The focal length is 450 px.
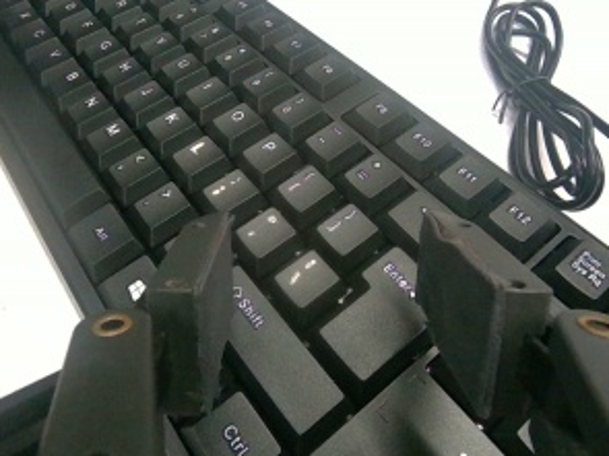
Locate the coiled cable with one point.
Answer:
(541,108)

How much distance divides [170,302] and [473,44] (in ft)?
0.65

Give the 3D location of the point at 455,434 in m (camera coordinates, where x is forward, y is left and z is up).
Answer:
(0.105, -0.035, -0.048)

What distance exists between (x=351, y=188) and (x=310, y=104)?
0.04 meters

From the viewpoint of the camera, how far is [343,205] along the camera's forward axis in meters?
0.14

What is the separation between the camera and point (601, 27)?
21.8 cm

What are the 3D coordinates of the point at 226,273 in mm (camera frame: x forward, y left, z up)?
(90, 16, -9)

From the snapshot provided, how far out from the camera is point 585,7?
8.97 inches

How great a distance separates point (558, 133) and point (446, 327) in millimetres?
112

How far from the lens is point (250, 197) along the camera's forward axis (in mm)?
137

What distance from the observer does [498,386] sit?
72 millimetres

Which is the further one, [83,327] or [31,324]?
[31,324]

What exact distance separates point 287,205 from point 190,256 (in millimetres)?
59

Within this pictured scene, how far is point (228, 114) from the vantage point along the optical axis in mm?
156

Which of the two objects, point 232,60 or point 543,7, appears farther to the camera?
point 543,7

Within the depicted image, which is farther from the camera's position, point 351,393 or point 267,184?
point 267,184

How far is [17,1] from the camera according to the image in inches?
7.94

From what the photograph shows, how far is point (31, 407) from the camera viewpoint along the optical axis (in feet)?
0.20
